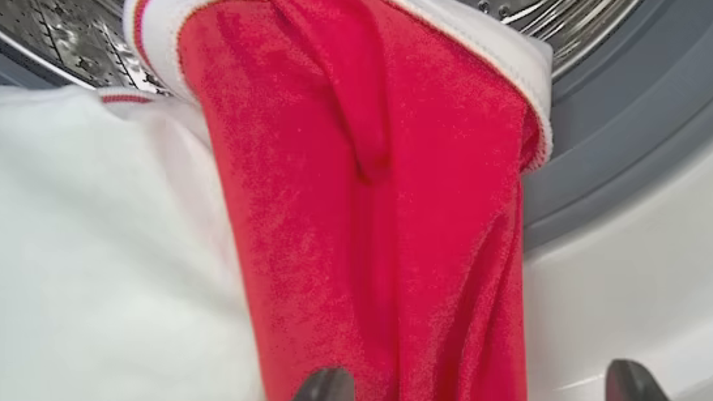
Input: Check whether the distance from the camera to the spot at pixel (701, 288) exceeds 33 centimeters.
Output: No.
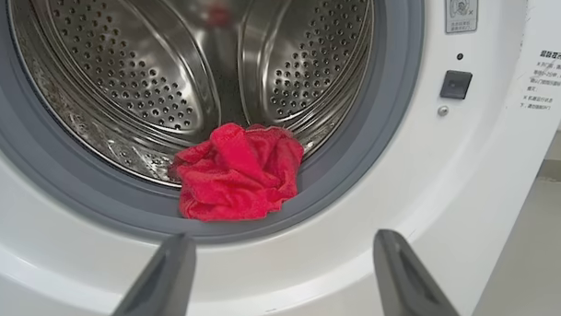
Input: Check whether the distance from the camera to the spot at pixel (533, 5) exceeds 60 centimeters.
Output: No.
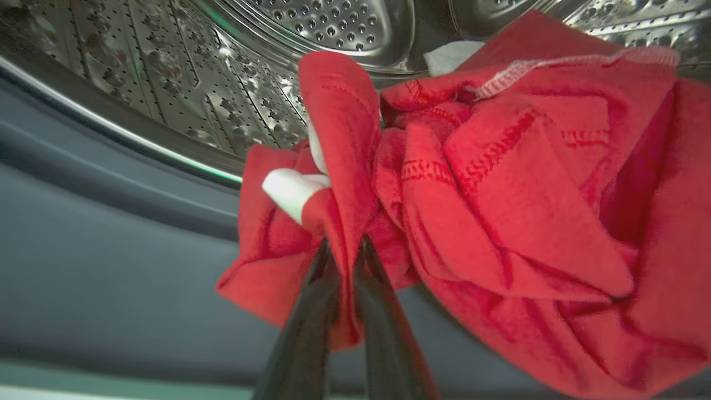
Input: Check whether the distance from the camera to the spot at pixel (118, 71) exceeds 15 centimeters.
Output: Yes.
